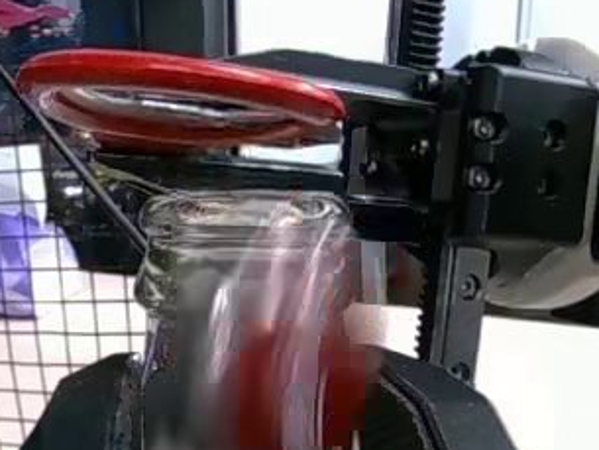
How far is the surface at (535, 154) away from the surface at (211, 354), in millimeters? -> 91 mm
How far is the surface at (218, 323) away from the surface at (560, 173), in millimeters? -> 94 mm
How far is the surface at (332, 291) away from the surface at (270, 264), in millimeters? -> 7 mm
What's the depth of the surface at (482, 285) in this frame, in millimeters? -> 157 mm
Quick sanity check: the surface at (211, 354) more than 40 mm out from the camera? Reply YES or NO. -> YES
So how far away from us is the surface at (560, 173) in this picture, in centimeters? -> 15.8 cm
